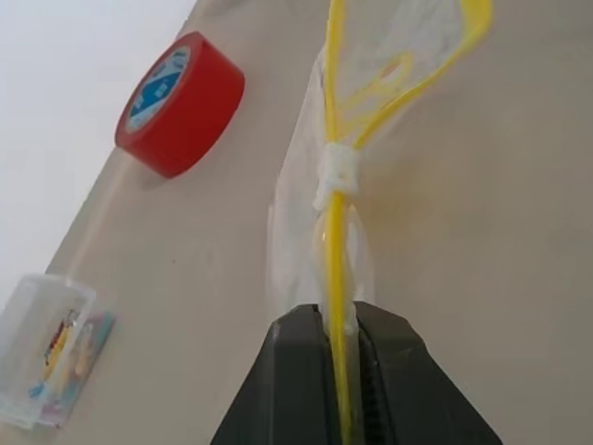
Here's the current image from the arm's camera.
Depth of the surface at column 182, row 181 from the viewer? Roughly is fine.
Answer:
Around 42cm.
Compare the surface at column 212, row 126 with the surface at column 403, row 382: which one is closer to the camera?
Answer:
The surface at column 403, row 382.
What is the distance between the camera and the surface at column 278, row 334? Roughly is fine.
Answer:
Around 8cm.
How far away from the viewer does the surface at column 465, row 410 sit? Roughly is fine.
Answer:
Around 7cm.
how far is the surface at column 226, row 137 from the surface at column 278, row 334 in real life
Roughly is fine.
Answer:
Around 34cm.
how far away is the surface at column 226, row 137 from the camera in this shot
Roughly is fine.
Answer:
Around 41cm.
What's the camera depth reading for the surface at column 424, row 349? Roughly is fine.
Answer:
Around 7cm.
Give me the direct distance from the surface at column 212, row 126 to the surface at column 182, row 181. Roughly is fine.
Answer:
Around 5cm.
